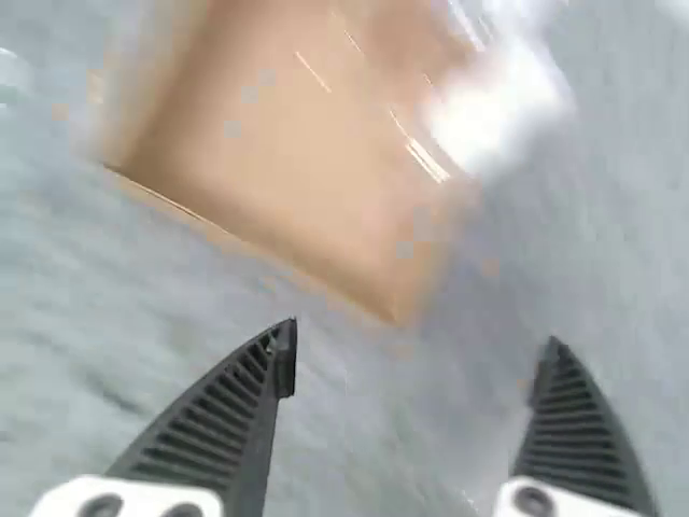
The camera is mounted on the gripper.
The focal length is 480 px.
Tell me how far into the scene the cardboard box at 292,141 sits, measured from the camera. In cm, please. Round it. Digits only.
27

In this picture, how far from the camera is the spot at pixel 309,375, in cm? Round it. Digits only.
26

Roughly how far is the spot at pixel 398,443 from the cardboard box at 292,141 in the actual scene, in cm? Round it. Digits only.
18

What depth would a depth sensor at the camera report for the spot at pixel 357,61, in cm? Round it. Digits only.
28

